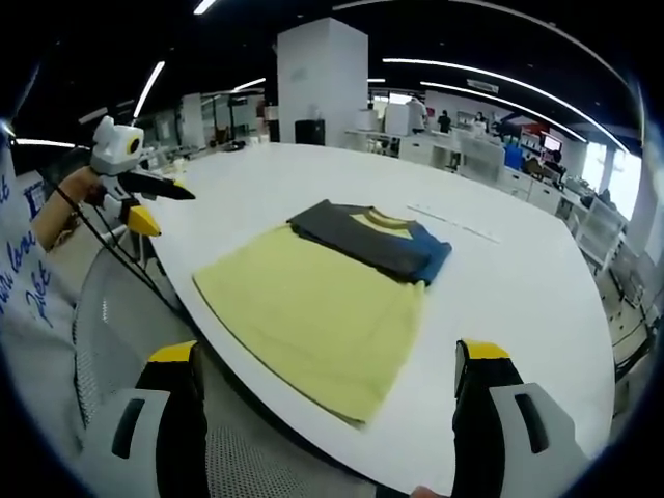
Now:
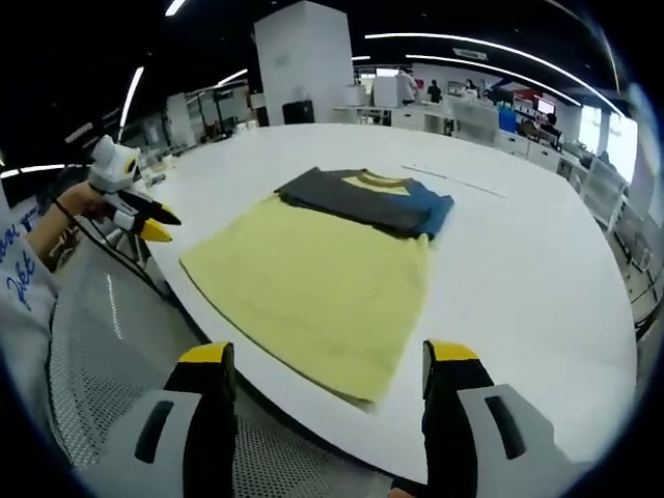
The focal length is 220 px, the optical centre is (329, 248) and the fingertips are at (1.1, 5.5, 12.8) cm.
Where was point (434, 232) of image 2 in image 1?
[430, 279]
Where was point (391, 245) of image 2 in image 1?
[391, 289]
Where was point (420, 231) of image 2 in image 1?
[418, 278]
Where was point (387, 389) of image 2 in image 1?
[378, 412]
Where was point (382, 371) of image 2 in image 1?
[374, 398]
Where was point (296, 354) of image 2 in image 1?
[301, 378]
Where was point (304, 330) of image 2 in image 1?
[309, 358]
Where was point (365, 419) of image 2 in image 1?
[358, 436]
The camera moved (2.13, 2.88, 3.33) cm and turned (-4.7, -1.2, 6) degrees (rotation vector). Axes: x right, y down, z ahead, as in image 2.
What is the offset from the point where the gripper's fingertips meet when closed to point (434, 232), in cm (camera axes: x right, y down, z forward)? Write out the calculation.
In image 1: (430, 279)
Lens distortion: too large to triangulate
Depth by eye: about 29.9 cm
Right of the camera: about 15.6 cm
Down from the camera: about -2.4 cm
From the fingertips = (right, down, depth) - fingertips = (15.6, -2.4, 29.9) - (1.1, 5.5, 12.8) = (14.5, -7.9, 17.1) cm
Would closing now pinch that exact spot? no
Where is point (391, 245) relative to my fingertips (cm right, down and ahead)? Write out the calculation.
In image 1: (391, 289)
Lens distortion: small
Corrected for the turn = (391, 289) rotated by (4.7, 1.2, -6) degrees = (398, 264)
Disparity in y = 264 - 245 = 19 px
Pixels from centre = 264 - 248 = 16 px
Depth = (focal length * move down - pixels from centre * move ahead) / disparity = (220 * 2.88 - 16 * 3.33) / 19 = (633.6 - 53.28) / 19 = 580.32 / 19 = 30.5 cm
Right of the camera: about 9.0 cm
Down from the camera: about -0.5 cm
From the fingertips = (right, down, depth) - fingertips = (9.0, -0.5, 30.5) - (1.1, 5.5, 12.8) = (7.9, -6.0, 17.7) cm
Would closing now pinch that exact spot? no
